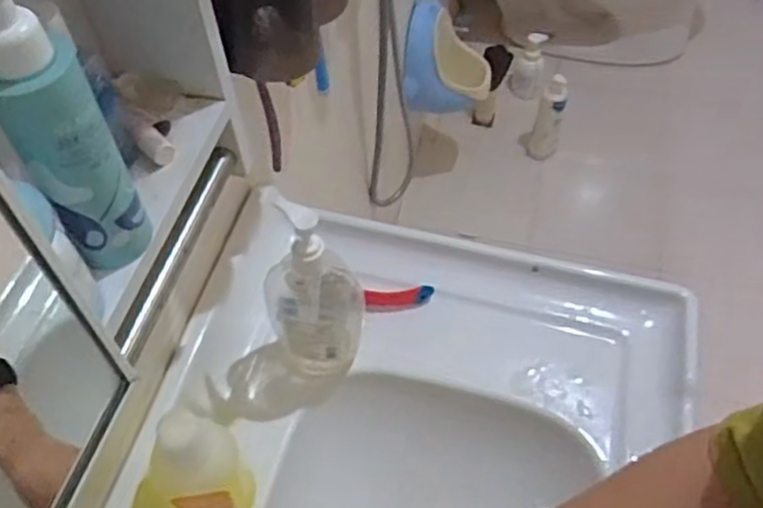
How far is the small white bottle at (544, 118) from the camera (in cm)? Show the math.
Endpoints: (565, 78), (530, 158)
Real span ≈ 21.1 cm
Span in the image = √((565 - 530)² + (158 - 78)²) = 87 px
Focal length ≈ 720 px
Distance = focal length · real span / span in the image = 720 · 21.1 / 87 = 174.6 cm
